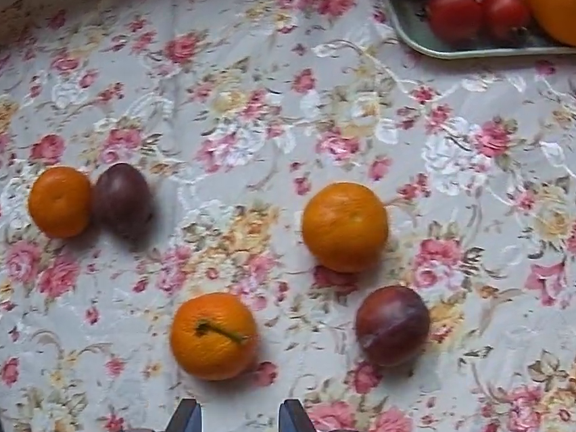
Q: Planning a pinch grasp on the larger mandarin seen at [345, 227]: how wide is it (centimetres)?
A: I'd estimate 4.0 centimetres.
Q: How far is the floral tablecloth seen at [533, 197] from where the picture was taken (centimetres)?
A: The camera is 23.2 centimetres from the floral tablecloth seen at [533, 197].
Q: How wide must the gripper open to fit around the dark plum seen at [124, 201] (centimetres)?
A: It's about 3.7 centimetres across.
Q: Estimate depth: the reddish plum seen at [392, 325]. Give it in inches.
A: It's 8.3 inches away.
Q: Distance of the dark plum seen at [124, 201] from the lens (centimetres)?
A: 25.4 centimetres from the camera.
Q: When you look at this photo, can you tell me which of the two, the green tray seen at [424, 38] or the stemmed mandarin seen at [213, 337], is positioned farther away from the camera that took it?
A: The green tray, I'd say.
